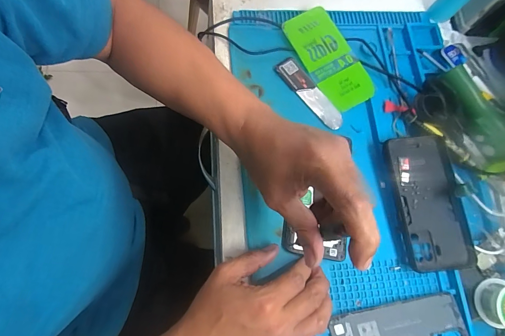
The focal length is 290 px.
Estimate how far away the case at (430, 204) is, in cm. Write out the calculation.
Edge pixels: (412, 136), (443, 270)
Physical size ≈ 17.0 cm
Size in pixels = sqrt((443 - 412)^2 + (270 - 136)^2) = 138 px
Depth = focal length * physical size / size in pixels = 290 * 17.0 / 138 = 35.7 cm
